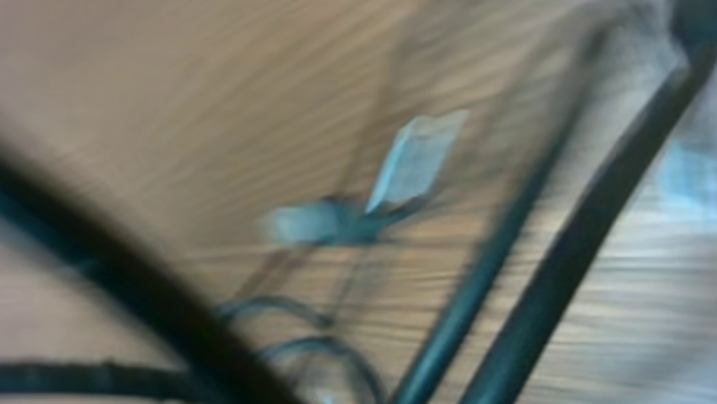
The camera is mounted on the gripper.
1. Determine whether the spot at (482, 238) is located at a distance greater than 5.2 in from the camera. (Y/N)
Y.
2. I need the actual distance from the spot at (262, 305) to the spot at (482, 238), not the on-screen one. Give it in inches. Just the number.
6.1
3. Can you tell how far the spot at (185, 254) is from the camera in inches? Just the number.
15.5
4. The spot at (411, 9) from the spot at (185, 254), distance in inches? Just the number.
9.0
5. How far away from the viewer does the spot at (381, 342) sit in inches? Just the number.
11.1
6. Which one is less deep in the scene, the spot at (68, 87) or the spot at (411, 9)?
spot at (411, 9)
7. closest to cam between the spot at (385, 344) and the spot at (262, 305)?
spot at (385, 344)
